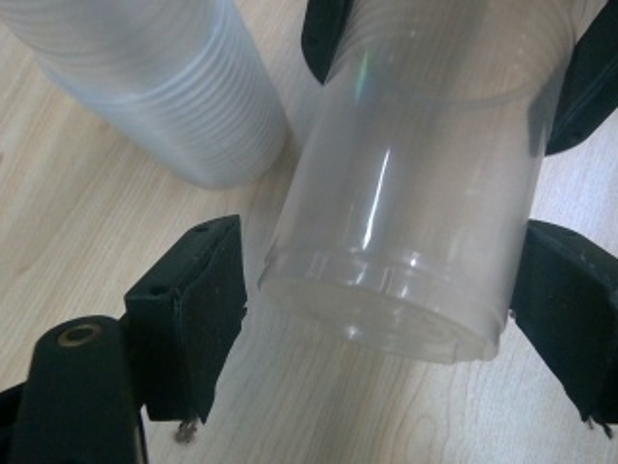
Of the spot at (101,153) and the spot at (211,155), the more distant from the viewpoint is the spot at (101,153).
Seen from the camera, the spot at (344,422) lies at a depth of 8 in.
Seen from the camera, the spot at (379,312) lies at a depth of 3 in.
